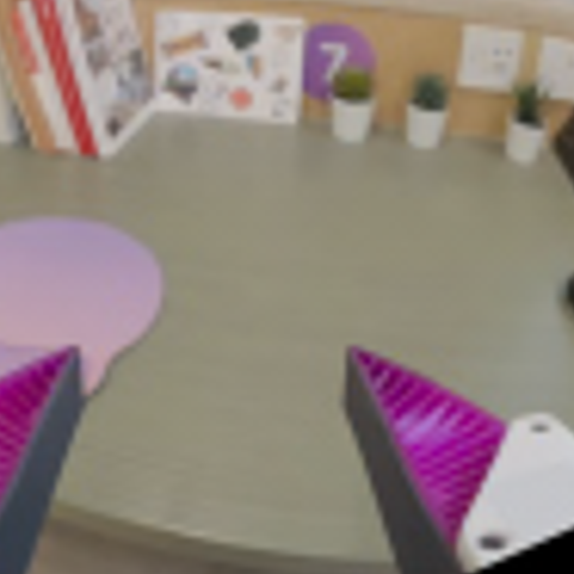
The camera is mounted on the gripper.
depth order the point at (x=422, y=558) vs the point at (x=70, y=503) - farther	The point at (x=70, y=503)
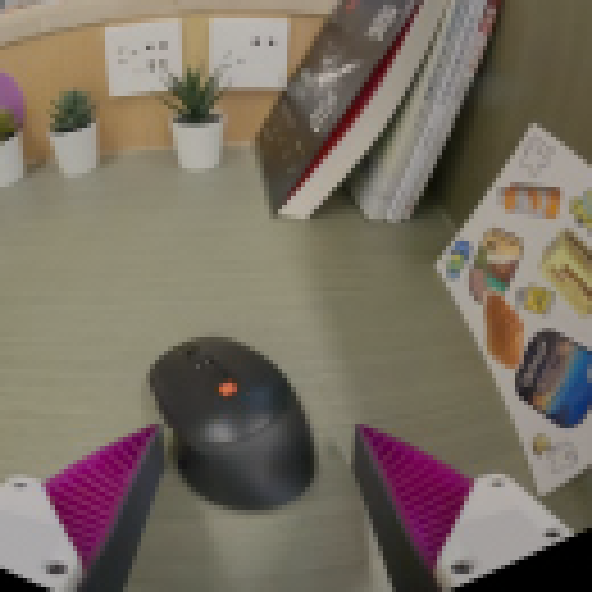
depth order the point at (x=307, y=79) vs the point at (x=70, y=457) - farther	The point at (x=307, y=79)
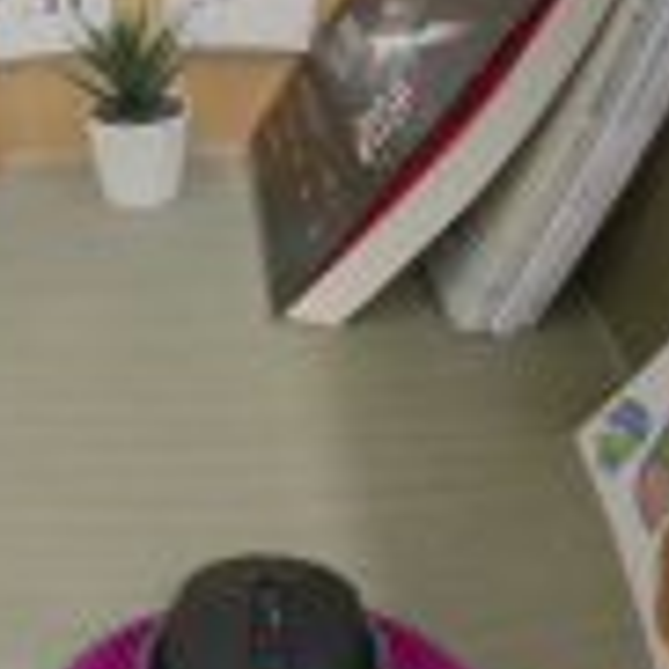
depth order the point at (x=69, y=33) vs the point at (x=613, y=18) - farther	The point at (x=69, y=33)
